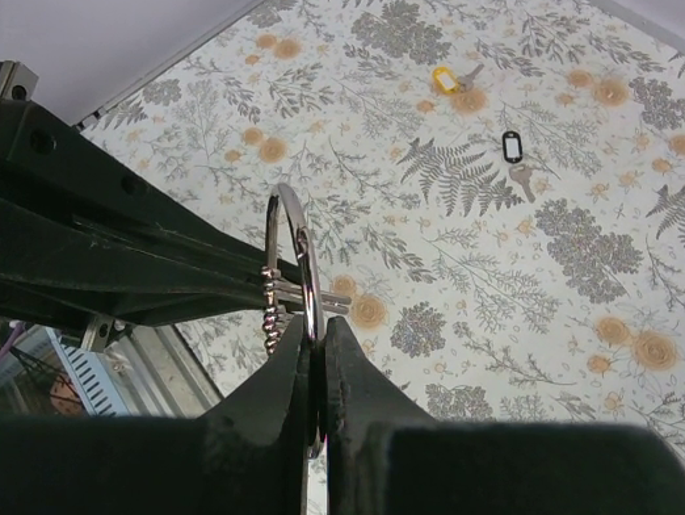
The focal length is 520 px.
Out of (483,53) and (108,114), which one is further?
(108,114)

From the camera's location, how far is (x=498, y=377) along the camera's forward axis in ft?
1.727

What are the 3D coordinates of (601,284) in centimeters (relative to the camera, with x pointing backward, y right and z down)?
(-55.2, 27.5, 2.9)

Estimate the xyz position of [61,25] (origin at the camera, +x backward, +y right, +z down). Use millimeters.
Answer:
(-703, -396, -326)

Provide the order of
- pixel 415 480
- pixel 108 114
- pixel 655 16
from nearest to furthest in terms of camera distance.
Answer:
pixel 415 480, pixel 655 16, pixel 108 114

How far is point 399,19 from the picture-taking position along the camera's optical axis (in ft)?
2.470

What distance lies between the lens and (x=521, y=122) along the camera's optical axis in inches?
25.57

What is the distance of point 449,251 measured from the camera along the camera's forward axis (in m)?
0.591

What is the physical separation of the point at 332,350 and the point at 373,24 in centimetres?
73.9

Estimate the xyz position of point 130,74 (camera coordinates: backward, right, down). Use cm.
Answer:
(-81.1, -34.1, -29.5)

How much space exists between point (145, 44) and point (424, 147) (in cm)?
48.7

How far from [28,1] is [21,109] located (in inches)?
26.34

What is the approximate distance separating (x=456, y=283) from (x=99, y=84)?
2.092 feet

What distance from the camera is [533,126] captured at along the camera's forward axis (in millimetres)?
644

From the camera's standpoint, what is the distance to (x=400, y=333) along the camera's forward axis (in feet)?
1.837

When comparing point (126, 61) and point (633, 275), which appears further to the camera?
point (126, 61)

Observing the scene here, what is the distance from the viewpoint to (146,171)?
0.703 m

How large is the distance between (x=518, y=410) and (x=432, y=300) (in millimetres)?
141

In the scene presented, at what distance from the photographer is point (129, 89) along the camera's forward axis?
0.785 m

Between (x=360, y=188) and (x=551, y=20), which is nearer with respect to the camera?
(x=360, y=188)

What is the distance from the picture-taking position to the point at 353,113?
0.692 meters

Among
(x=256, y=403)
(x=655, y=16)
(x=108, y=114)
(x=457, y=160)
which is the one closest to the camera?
(x=256, y=403)

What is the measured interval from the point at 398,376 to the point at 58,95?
2.173 ft
